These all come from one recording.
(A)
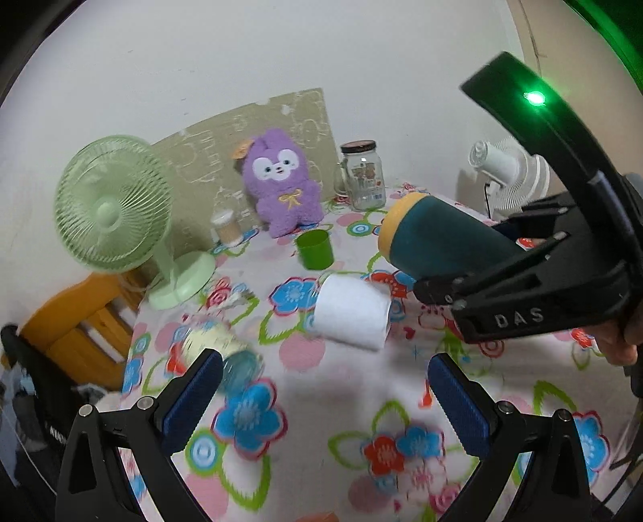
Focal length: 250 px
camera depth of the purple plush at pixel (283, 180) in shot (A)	0.443 m.
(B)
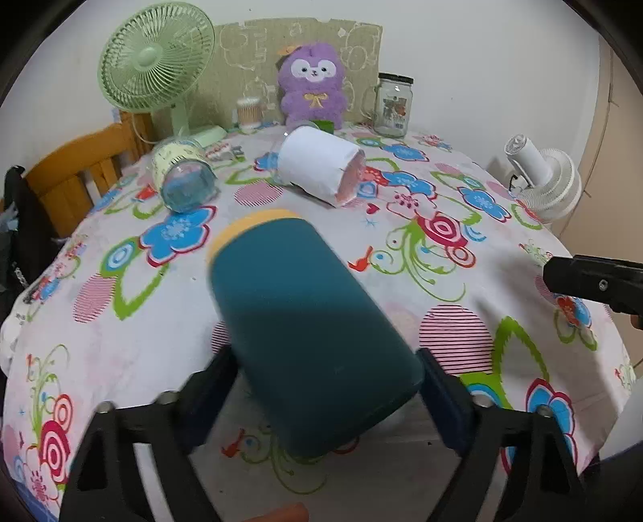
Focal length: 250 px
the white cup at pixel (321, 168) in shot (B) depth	0.196 m.
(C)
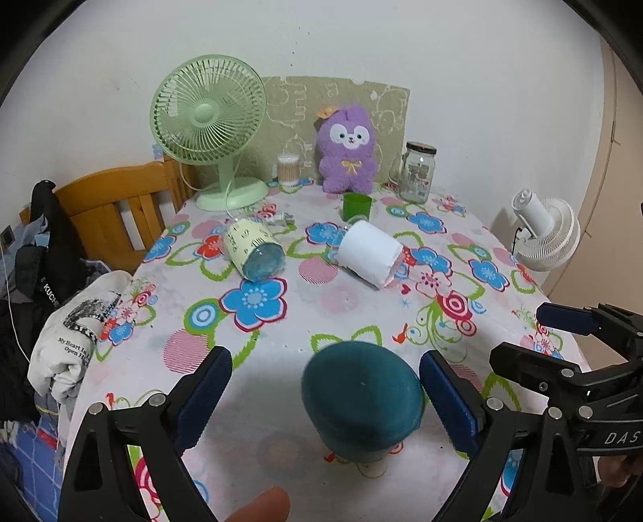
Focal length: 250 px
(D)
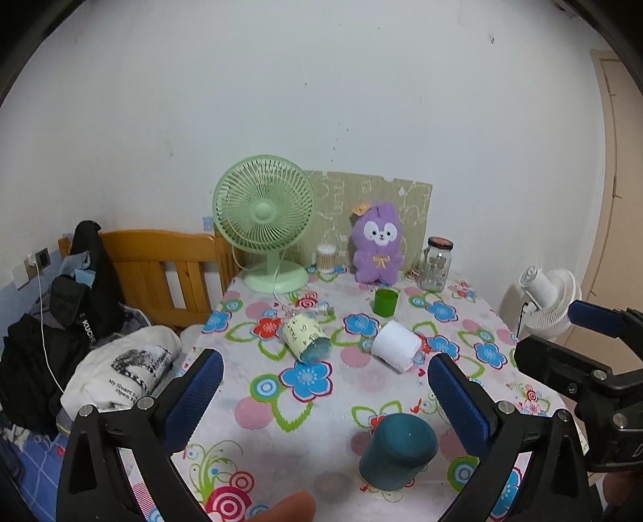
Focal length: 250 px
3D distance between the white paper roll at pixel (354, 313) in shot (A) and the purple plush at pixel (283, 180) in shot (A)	0.328 m.
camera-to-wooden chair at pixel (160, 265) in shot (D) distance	0.713 m.
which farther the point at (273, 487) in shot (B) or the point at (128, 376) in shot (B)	The point at (128, 376) in shot (B).
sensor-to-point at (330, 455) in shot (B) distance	0.096 m.
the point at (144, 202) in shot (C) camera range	0.549 m.
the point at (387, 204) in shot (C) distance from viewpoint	0.524 m.
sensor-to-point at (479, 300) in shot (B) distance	0.160 m.
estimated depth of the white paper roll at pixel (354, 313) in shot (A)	0.225 m.
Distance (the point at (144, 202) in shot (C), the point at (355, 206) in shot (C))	0.594 m.
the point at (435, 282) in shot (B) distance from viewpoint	0.170 m.
